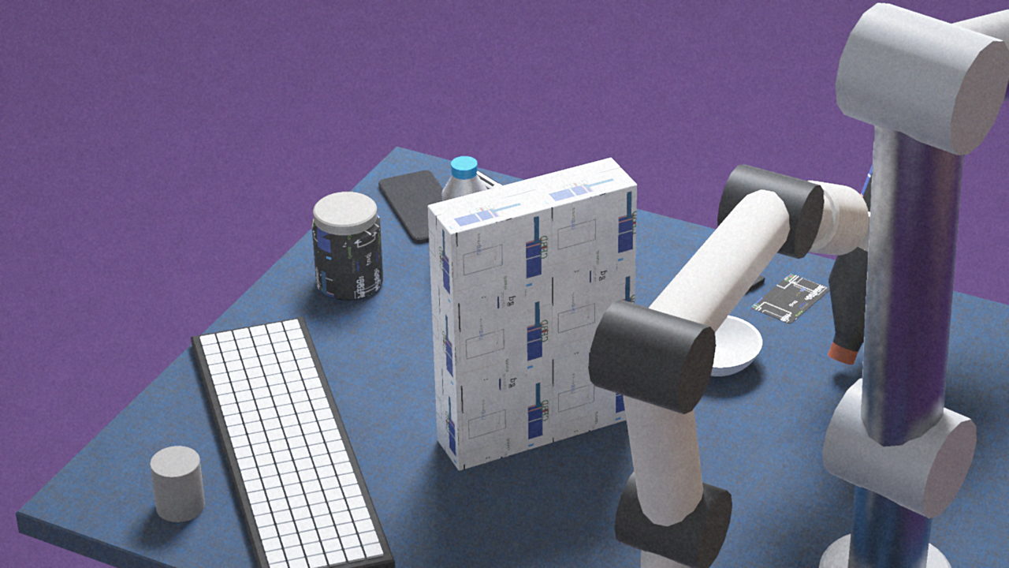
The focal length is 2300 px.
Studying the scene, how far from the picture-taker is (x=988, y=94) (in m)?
1.866

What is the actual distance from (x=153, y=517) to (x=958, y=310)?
0.945m

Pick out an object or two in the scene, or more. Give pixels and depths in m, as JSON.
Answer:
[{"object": "card", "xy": [790, 298], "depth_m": 2.652}, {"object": "cylinder", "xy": [177, 483], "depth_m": 2.318}]

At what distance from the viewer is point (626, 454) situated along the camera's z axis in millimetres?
2425

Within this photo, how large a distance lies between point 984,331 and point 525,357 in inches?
22.46

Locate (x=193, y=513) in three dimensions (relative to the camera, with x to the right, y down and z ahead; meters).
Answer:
(-0.317, 0.234, 2.347)

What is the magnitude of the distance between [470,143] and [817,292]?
1.950m

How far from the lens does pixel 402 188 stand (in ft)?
9.334

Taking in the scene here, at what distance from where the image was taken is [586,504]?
236.0cm

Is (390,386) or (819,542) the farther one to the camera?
(390,386)

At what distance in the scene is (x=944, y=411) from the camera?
6.905ft

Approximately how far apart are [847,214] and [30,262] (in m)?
2.241

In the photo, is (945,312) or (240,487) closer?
(945,312)

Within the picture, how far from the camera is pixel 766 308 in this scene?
2.636 m

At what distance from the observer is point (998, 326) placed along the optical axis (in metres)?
2.603

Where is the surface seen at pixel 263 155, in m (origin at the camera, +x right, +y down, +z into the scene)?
(-0.473, -0.252, 4.516)

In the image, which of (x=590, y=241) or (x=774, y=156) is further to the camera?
(x=774, y=156)

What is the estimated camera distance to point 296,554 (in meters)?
2.278
